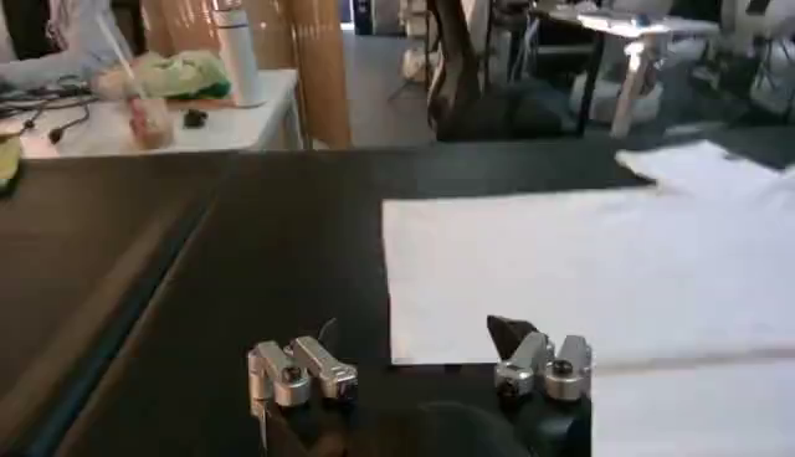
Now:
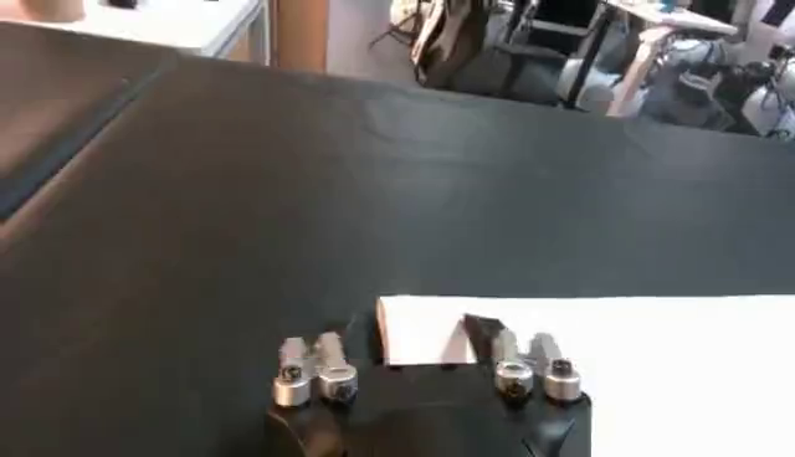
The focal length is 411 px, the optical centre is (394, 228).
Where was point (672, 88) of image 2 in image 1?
[685, 84]
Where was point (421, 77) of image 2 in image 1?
[433, 124]
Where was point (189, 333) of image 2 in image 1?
[271, 320]
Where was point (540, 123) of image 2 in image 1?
[503, 156]
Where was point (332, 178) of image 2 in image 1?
[348, 222]
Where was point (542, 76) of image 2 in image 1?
[542, 103]
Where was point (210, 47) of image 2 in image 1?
[258, 143]
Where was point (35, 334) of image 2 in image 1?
[193, 329]
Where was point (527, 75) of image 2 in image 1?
[526, 107]
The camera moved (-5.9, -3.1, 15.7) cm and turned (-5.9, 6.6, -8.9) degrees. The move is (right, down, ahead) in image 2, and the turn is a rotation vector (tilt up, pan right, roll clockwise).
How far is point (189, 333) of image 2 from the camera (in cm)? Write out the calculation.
Match in image 1: (271, 320)
Lens distortion: small
With the camera's turn undone = (271, 320) rotated by (5.9, -6.6, 8.9) degrees = (210, 255)
Parallax in y = 255 − 333 = -78 px
Pixels from centre = 255 − 228 = 27 px
Depth = (focal length × move down − pixels from centre × move ahead) / parallax = (411 × (-3.1) − 27 × 15.7) / (-78) = (-1274.1 − 423.9) / (-78) = -1698 / (-78) = 21.8 cm
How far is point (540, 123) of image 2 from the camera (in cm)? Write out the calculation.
Match in image 1: (503, 156)
Lens distortion: small
With the camera's turn undone = (503, 156) rotated by (5.9, -6.6, 8.9) degrees = (468, 128)
Parallax in x = 468 − 540 = -72 px
Pixels from centre = 468 − 394 = 74 px
Depth = (focal length × move right − pixels from centre × move ahead) / parallax = (411 × (-5.9) − 74 × 15.7) / (-72) = (-2424.9 − 1161.8) / (-72) = -3586.7 / (-72) = 49.8 cm
